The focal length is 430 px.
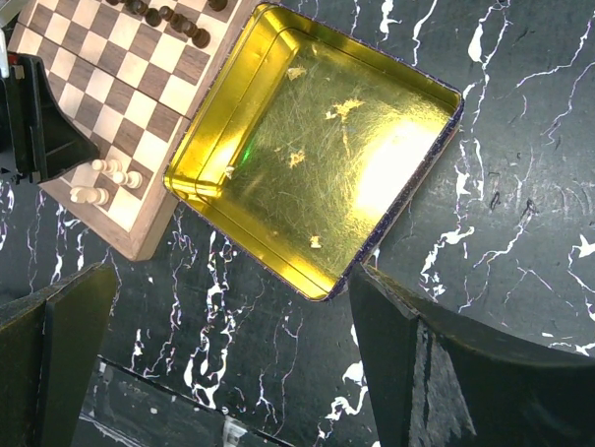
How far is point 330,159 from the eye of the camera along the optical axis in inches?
13.77

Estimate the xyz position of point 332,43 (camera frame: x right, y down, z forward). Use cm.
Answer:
(2.7, -14.0, 33.7)

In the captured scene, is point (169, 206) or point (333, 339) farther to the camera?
point (169, 206)

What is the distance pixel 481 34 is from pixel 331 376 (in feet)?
0.921

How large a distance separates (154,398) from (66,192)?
22.8 cm

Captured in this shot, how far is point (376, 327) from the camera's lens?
0.122 m

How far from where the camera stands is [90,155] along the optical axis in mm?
382

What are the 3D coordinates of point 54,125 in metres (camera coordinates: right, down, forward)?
(-0.204, -0.082, 0.337)

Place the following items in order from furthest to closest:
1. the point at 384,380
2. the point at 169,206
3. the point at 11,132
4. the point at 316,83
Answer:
the point at 169,206
the point at 316,83
the point at 11,132
the point at 384,380

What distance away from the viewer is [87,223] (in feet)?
1.341

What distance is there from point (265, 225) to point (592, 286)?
0.233 metres

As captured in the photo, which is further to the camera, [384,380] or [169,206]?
[169,206]

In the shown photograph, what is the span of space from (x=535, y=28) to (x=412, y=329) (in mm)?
297

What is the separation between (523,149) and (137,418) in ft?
1.362

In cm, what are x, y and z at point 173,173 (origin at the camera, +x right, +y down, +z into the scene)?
(-10.3, -4.1, 34.6)

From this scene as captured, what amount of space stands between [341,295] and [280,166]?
118 millimetres

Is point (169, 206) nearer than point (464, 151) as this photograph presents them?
No

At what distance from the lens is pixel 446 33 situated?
328 mm

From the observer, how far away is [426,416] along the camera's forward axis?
0.296 feet

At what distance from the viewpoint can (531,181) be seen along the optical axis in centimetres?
30.7

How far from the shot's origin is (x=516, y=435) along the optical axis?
0.210 feet

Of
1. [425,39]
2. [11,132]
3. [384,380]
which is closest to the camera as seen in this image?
[384,380]

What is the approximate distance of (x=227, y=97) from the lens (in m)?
0.345
